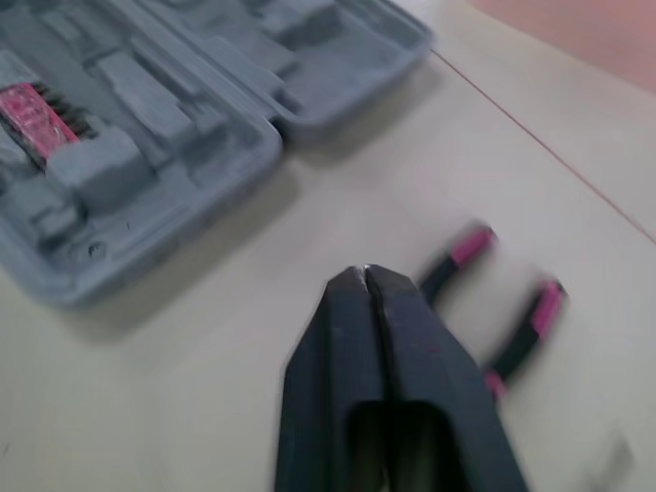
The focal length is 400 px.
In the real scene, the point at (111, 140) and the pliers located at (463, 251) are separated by 17 cm, point to point.
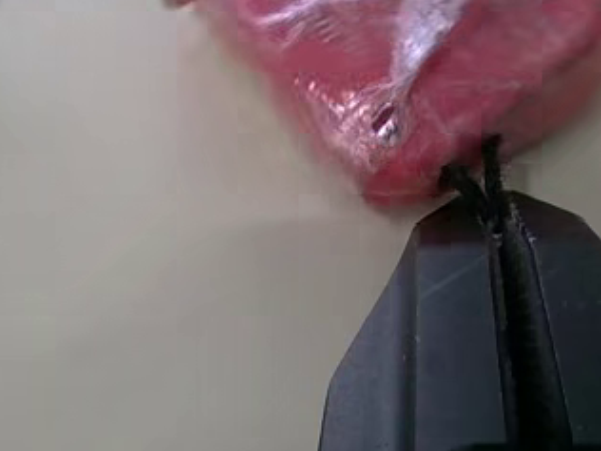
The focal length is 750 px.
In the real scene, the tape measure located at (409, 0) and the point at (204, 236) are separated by 4 cm, point to point.
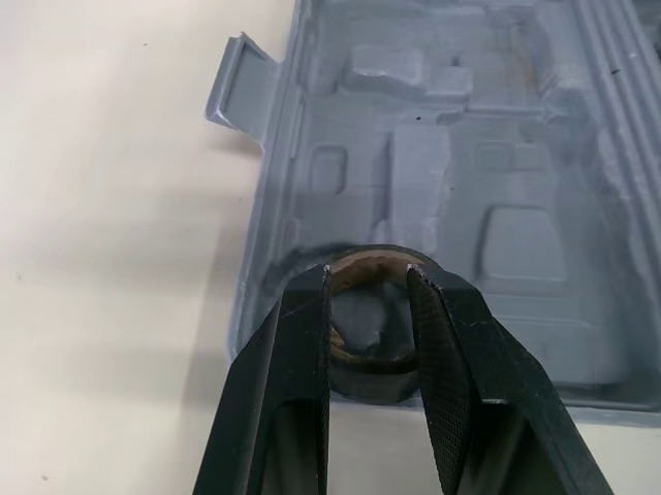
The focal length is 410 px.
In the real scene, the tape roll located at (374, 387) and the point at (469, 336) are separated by 4 cm, point to point.
